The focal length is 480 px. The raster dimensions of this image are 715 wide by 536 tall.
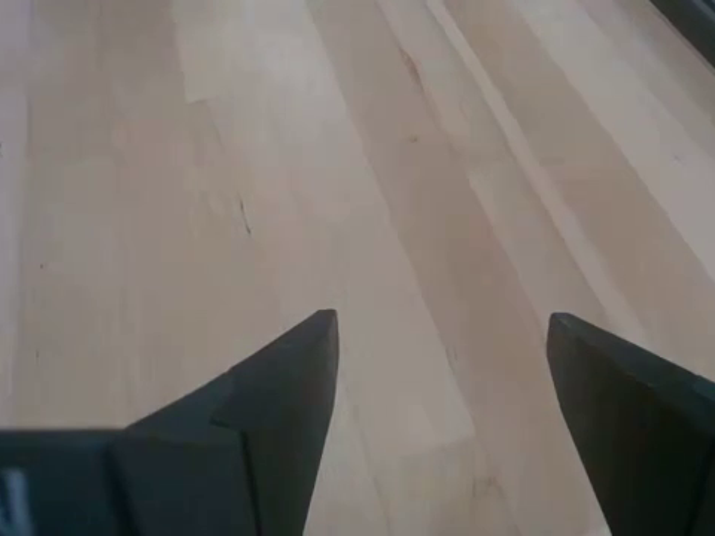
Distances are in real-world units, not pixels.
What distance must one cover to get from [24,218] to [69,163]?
0.131 feet

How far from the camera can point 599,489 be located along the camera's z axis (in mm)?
82

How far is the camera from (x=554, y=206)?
10.02 inches

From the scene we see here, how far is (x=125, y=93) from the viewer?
31.6 cm

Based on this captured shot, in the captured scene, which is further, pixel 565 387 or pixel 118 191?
pixel 118 191

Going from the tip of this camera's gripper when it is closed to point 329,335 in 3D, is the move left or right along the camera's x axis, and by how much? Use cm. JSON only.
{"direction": "left", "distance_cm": 2.6}

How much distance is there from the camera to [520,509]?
0.607ft

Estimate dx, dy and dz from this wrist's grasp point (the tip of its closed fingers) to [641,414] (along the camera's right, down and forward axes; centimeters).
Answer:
(2.2, 0.4, -3.9)

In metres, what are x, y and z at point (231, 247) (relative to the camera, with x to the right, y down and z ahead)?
(-0.064, -0.010, 0.255)

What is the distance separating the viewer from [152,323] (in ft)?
0.774

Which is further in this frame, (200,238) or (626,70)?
(626,70)

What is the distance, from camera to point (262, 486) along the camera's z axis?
0.066 metres

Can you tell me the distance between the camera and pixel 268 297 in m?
0.239

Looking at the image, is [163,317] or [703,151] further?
[703,151]

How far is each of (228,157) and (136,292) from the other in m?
0.092

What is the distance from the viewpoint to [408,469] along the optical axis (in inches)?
7.71

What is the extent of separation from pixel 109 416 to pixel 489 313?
0.174 m

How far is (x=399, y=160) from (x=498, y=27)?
141mm

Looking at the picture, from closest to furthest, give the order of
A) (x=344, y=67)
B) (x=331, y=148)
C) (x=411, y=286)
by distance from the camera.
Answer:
1. (x=411, y=286)
2. (x=331, y=148)
3. (x=344, y=67)

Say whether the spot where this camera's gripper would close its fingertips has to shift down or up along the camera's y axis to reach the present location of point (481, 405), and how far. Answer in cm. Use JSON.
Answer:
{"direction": "down", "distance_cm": 4.1}

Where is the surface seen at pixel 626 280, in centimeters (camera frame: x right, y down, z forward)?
(13.4, 0.6, 23.0)

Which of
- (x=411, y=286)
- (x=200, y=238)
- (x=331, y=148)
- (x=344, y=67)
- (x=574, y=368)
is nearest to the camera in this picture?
(x=574, y=368)

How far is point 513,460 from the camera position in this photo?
0.194 m

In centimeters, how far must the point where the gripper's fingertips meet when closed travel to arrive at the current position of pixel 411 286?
12.9

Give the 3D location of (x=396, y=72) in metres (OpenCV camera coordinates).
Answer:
(0.026, -0.127, 0.313)

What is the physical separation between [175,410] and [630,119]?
0.308 m

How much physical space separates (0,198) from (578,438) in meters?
0.311
